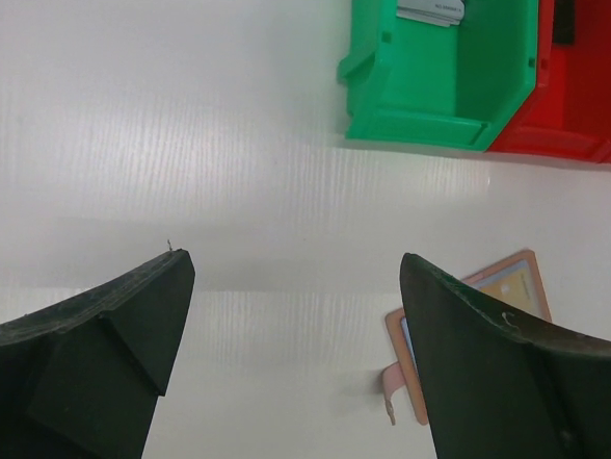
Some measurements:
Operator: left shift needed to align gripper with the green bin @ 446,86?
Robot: Nope.
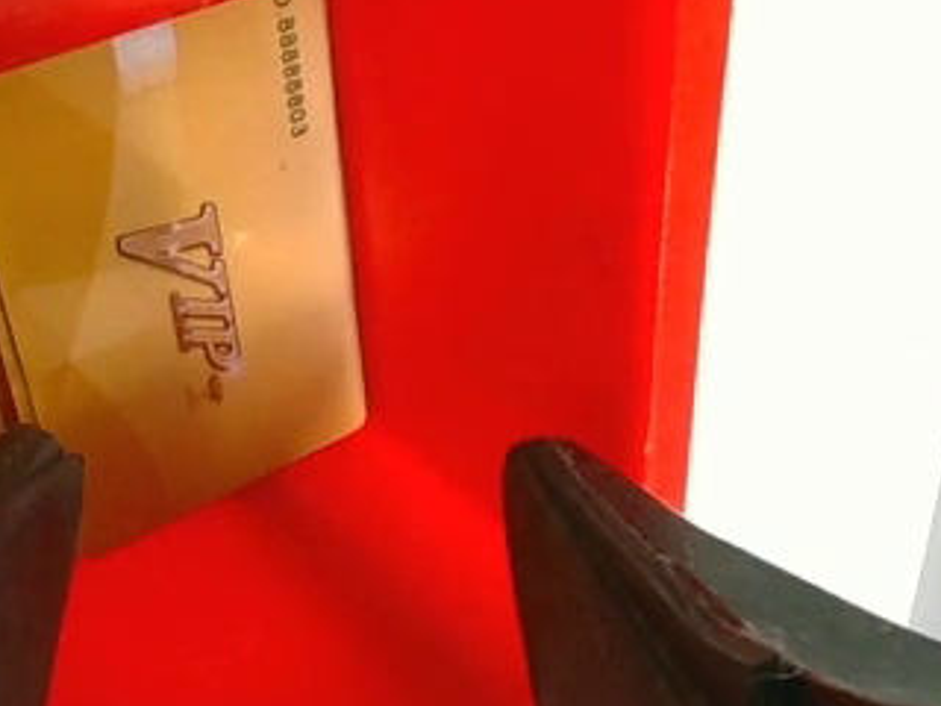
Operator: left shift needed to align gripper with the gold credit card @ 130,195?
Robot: Yep.
